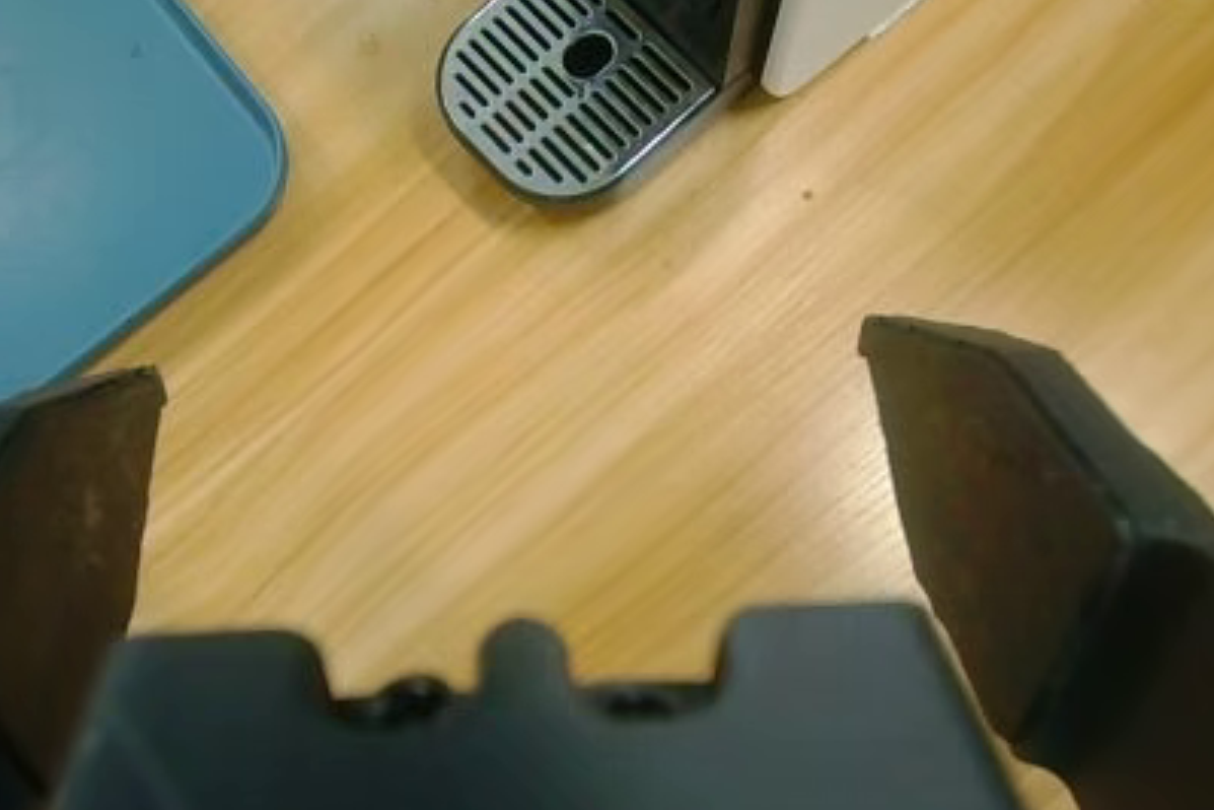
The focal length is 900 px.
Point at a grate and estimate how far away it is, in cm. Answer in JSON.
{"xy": [567, 86], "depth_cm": 31.7}
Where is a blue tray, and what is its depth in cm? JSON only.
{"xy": [13, 132], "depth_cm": 36.5}
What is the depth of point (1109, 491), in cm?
7.7
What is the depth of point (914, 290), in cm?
31.5
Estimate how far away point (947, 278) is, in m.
0.315
